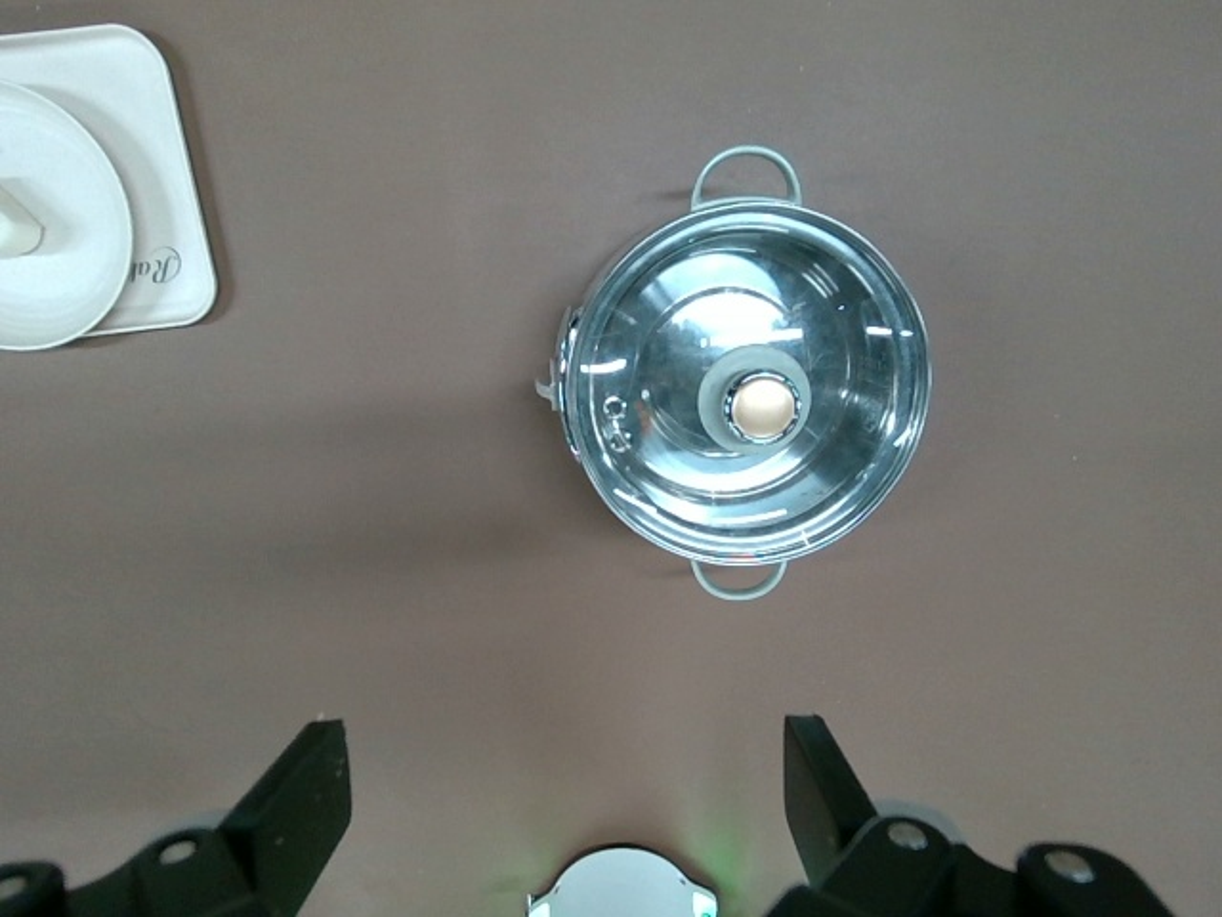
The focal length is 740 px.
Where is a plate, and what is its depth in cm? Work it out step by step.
Position in the image: (62, 287)
Edge pixels: (66, 111), (66, 341)
Apparent size = 341 - 111 = 230 px
Actual size ≈ 17.6 cm
Distance = focal length * actual size / apparent size = 740 * 17.6 / 230 = 56.6 cm
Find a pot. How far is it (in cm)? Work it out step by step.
Position in the image: (736, 386)
Edge pixels: (615, 512), (877, 250)
Apparent size = sqrt((877 - 615)^2 + (512 - 250)^2) = 371 px
Actual size ≈ 24.4 cm
Distance = focal length * actual size / apparent size = 740 * 24.4 / 371 = 48.7 cm
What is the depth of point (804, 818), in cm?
13.2
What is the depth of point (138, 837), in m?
0.717
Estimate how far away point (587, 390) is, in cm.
50.6
